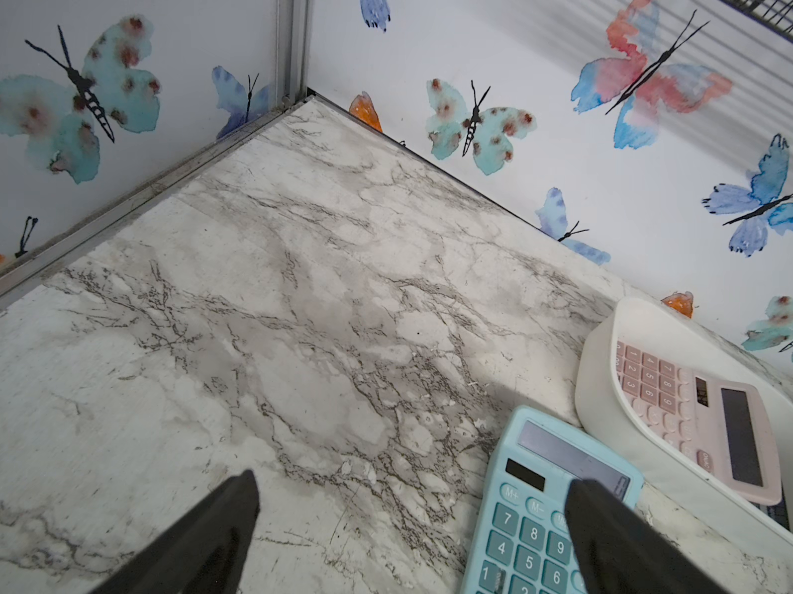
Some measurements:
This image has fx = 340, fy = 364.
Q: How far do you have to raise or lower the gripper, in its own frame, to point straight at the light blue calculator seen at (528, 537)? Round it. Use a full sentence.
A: The gripper's vertical error to the light blue calculator seen at (528, 537), expressed in its own frame, is 0.16 meters down.
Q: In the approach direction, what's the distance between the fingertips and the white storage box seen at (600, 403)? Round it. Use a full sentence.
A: The gripper's remaining advance to be level with the white storage box seen at (600, 403) is 0.16 meters.
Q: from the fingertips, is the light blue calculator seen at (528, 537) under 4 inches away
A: No.
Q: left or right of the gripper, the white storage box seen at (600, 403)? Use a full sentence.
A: Relative to the gripper, the white storage box seen at (600, 403) is on the right.
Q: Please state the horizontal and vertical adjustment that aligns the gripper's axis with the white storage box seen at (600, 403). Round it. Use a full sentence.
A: To center the white storage box seen at (600, 403) on the tool axis, the gripper moves 0.17 meters right and 0.12 meters down.
